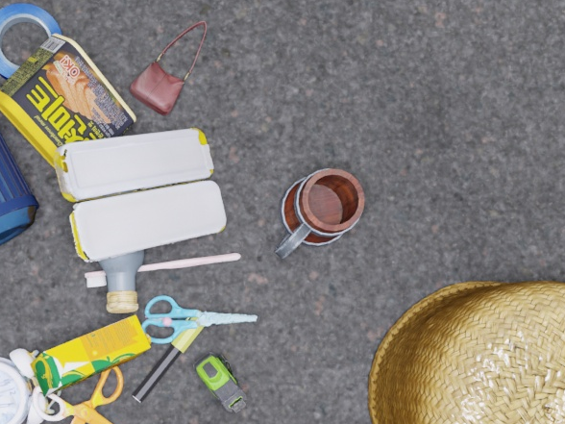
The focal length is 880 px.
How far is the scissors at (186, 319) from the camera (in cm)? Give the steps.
Edge pixels: (151, 341), (257, 315)
Physical size across the view ≈ 12.4 cm
Size in the image = sqrt((257 - 151)^2 + (341 - 315)^2) = 109 px
Depth = focal length * physical size / size in the image = 880 * 12.4 / 109 = 100.1 cm
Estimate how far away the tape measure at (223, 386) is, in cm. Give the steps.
Edge pixels: (204, 358), (242, 408)
Physical size across the view ≈ 7.1 cm
Size in the image = sqrt((242 - 204)^2 + (408 - 358)^2) = 63 px
Depth = focal length * physical size / size in the image = 880 * 7.1 / 63 = 99.2 cm
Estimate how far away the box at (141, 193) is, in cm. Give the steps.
Edge pixels: (71, 222), (219, 187)
Physical size across the view ≈ 16.5 cm
Size in the image = sqrt((219 - 71)^2 + (222 - 187)^2) = 152 px
Depth = focal length * physical size / size in the image = 880 * 16.5 / 152 = 95.5 cm
